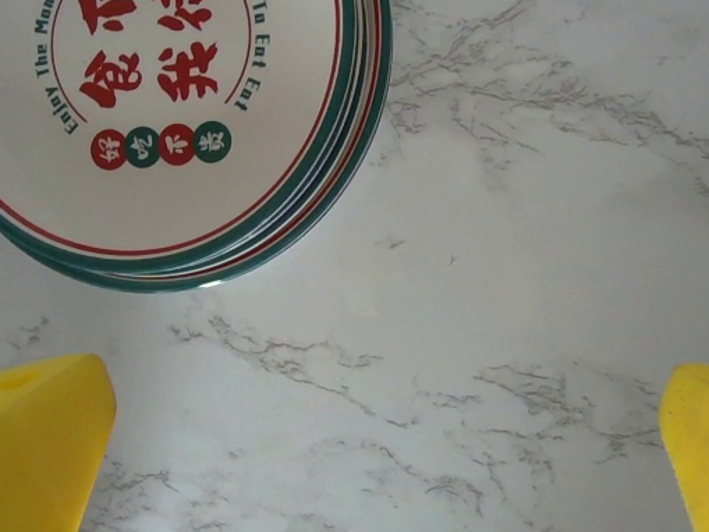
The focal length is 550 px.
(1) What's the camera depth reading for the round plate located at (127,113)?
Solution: Approx. 0.219 metres.
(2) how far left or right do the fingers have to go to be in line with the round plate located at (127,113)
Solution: 0.106 metres to the left.
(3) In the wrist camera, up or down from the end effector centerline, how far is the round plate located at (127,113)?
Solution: 0.002 metres up.
